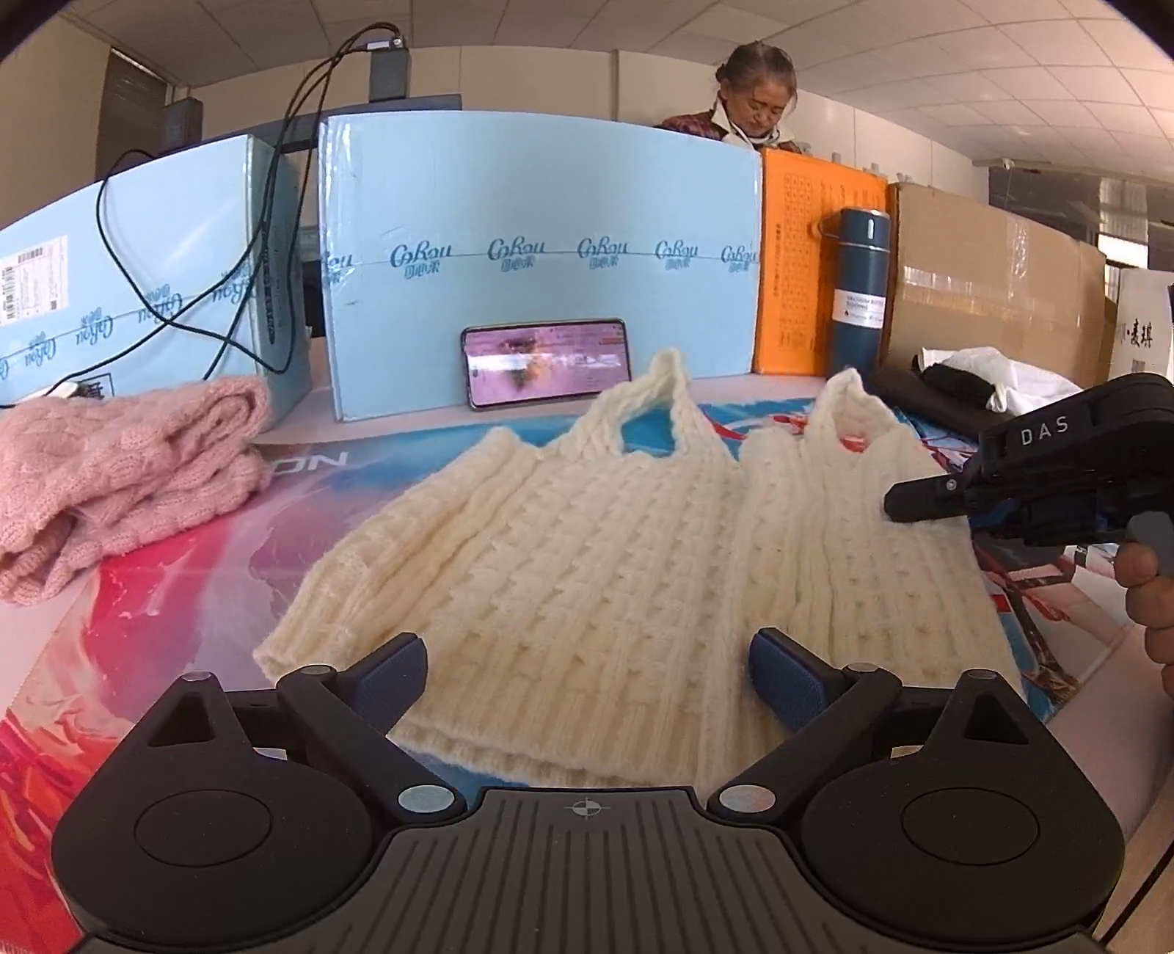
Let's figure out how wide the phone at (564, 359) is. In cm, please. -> ~7.3 cm
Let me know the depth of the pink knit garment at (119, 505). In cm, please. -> ~21.7 cm
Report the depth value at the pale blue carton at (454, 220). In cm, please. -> ~42.3 cm
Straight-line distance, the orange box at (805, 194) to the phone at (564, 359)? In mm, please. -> ~385 mm
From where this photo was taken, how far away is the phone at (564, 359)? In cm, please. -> ~50.2 cm
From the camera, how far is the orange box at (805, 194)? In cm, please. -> ~56.0 cm
